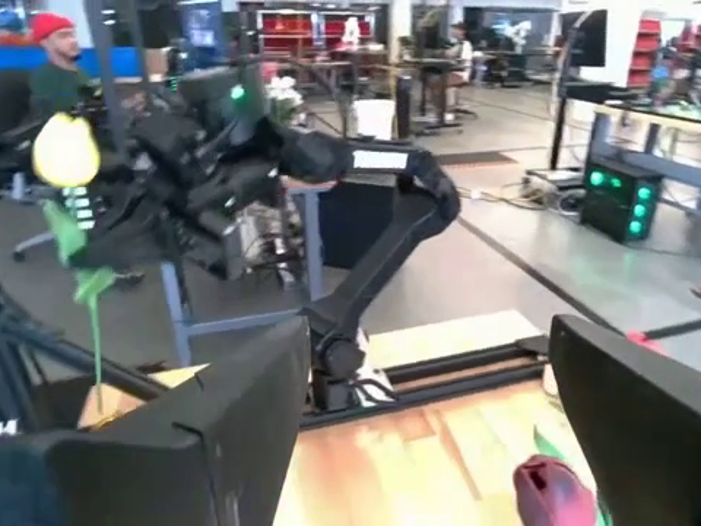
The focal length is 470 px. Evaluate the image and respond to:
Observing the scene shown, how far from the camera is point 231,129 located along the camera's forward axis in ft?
1.42

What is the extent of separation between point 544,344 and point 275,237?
197.4 cm

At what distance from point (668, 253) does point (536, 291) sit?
1122mm

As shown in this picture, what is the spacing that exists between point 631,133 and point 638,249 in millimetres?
978

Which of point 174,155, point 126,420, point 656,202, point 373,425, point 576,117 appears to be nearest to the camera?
point 126,420

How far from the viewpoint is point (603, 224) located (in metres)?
3.30

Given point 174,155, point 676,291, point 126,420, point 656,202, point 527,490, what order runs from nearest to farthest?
point 126,420 < point 527,490 < point 174,155 < point 676,291 < point 656,202

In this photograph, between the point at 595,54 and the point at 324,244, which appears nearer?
the point at 324,244

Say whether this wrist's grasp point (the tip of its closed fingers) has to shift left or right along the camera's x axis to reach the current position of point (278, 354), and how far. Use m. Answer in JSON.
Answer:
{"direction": "left", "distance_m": 0.030}

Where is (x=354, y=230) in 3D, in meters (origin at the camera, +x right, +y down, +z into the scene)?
(0.025, -0.190, 2.769)

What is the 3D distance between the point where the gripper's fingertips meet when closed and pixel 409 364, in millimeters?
660

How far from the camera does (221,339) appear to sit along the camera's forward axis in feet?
6.97

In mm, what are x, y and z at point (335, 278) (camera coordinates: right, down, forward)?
(-85, 88, 2768)

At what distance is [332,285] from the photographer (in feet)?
8.82

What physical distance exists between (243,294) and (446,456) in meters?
1.76

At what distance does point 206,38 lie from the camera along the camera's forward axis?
3.06 m

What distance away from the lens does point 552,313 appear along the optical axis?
2388 millimetres

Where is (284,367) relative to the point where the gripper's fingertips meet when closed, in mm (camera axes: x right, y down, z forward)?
(-29, 1, -22)

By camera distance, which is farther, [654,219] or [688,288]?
[654,219]

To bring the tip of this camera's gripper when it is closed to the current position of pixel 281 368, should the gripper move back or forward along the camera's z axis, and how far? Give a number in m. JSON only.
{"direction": "back", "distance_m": 0.023}

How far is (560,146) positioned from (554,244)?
145.5 centimetres

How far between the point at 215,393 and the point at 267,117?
42.7 centimetres

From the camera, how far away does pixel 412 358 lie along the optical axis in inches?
30.93

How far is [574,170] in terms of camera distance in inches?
162.45

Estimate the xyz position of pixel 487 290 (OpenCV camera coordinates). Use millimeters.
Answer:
(762, 150, 2623)

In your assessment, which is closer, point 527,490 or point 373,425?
point 527,490

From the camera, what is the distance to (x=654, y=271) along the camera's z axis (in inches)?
108.46
